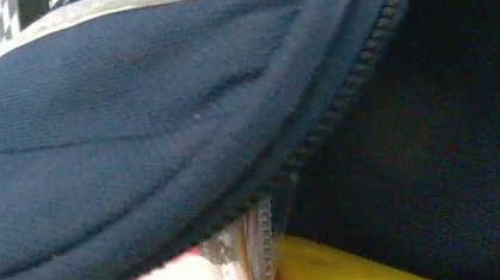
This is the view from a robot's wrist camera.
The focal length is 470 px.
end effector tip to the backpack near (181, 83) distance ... 0.05 metres
